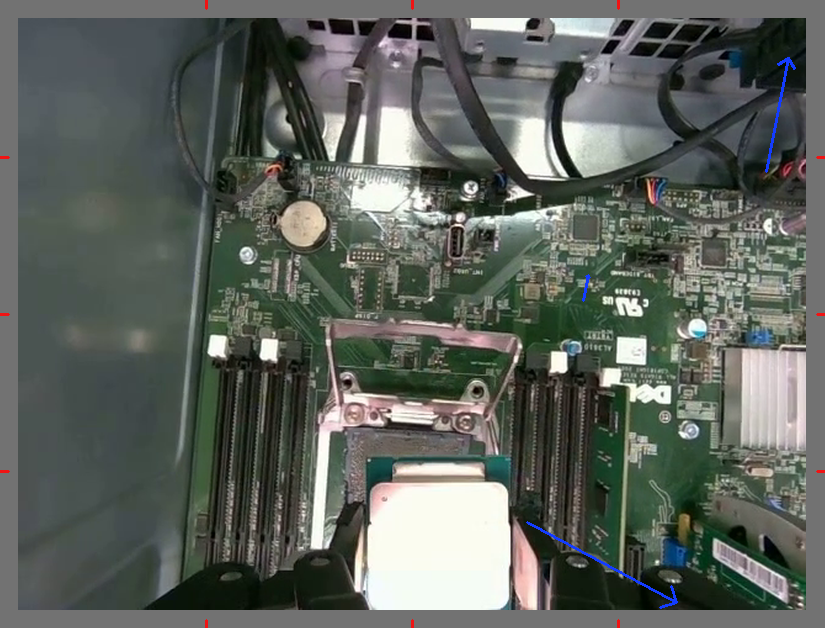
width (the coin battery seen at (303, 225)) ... 2.2 centimeters
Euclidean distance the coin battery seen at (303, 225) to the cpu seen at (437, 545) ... 13.5 centimeters
